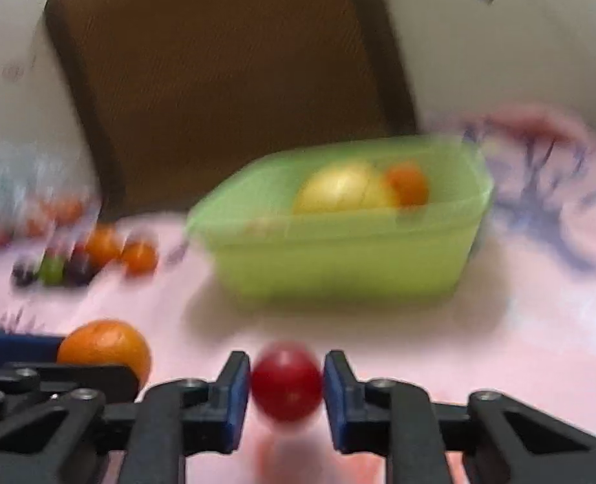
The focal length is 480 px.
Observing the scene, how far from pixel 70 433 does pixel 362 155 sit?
0.349m

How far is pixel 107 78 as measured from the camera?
1.736ft

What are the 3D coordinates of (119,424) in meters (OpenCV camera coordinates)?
(-0.035, 0.036, 0.085)

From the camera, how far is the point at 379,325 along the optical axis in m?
0.243

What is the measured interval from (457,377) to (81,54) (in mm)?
553

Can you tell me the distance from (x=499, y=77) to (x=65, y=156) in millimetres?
557

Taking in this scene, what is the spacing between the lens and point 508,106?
1.652ft

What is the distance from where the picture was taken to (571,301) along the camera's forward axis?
0.222 m

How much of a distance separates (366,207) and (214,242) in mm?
86

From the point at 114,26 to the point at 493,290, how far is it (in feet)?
1.640

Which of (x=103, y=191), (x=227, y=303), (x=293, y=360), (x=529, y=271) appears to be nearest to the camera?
(x=293, y=360)

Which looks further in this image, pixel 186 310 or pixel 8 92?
pixel 8 92

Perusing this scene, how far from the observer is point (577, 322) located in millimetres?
206

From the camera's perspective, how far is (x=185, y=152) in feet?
1.806

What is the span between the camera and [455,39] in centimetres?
48.3

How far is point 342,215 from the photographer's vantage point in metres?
0.261

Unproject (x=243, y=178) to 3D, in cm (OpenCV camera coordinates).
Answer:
(-4.3, -5.0, 37.2)

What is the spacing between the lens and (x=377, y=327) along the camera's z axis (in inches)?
9.50

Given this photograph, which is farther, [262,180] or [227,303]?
[262,180]

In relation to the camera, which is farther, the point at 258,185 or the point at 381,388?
the point at 258,185

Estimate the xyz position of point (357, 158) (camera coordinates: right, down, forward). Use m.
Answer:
(0.049, -0.069, 0.391)

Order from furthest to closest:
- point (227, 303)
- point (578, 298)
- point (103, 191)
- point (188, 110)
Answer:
1. point (103, 191)
2. point (188, 110)
3. point (227, 303)
4. point (578, 298)

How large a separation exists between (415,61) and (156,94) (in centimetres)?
30.1
